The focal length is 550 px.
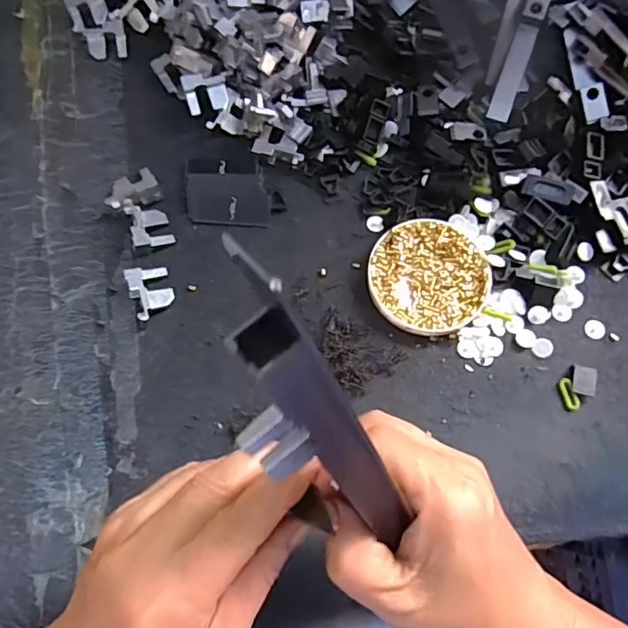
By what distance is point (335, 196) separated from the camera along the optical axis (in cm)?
38.1

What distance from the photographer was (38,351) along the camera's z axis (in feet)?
1.123

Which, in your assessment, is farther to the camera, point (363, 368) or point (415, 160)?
point (415, 160)

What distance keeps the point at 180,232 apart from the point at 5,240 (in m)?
0.117

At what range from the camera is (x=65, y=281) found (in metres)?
0.359

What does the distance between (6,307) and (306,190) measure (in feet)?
0.688

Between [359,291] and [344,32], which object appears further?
[344,32]

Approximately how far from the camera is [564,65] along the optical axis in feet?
1.253

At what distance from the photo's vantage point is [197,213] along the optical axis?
37.3cm

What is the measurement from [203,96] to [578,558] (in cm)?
60.2

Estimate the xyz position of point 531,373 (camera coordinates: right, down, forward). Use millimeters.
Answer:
(134, 37, 342)

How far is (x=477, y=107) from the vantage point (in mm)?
392

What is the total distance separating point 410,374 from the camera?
0.342 m

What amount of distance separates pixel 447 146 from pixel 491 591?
0.891 feet

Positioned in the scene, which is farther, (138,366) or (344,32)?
(344,32)

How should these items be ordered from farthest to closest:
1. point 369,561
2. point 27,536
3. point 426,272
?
point 426,272
point 27,536
point 369,561

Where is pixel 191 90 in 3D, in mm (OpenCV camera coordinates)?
(-85, -155, 382)

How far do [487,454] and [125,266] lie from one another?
0.836 ft

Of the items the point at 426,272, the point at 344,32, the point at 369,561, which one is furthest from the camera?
the point at 344,32

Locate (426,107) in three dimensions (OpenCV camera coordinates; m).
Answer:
(0.077, -0.143, 0.382)

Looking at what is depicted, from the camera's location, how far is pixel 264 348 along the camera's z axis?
345 millimetres

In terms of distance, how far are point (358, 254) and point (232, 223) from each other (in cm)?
8.8

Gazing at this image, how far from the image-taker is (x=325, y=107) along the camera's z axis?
0.392m
